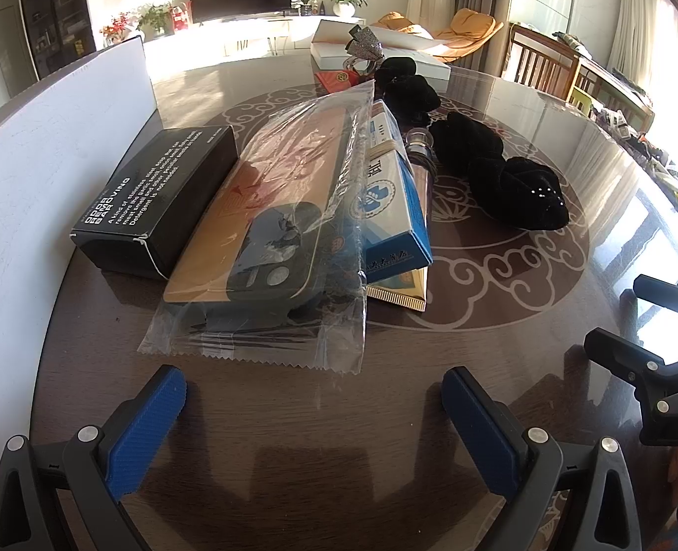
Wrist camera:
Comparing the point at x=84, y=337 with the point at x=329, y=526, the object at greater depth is the point at x=84, y=337.
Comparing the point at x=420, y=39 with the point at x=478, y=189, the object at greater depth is the point at x=420, y=39.
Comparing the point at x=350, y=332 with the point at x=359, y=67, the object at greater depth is the point at x=359, y=67.
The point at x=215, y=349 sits 103 millimeters from the camera.
